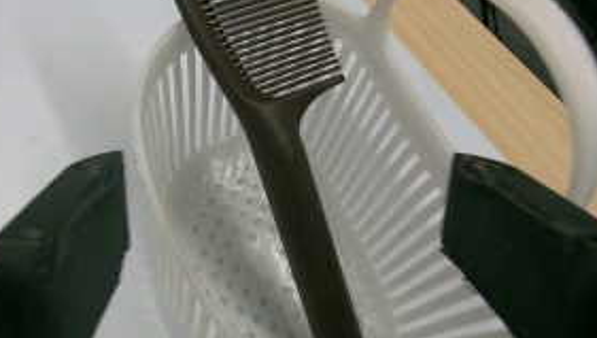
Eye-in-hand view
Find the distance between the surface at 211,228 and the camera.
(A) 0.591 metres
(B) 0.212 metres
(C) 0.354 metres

B

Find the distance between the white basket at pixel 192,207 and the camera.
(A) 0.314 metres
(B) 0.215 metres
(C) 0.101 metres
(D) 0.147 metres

B

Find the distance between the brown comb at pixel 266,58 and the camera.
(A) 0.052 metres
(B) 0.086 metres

B

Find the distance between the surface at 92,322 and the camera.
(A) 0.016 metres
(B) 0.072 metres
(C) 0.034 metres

B

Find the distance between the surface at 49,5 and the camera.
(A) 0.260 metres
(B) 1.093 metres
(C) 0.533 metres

A

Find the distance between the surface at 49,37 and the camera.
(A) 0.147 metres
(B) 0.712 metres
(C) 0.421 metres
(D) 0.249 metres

D

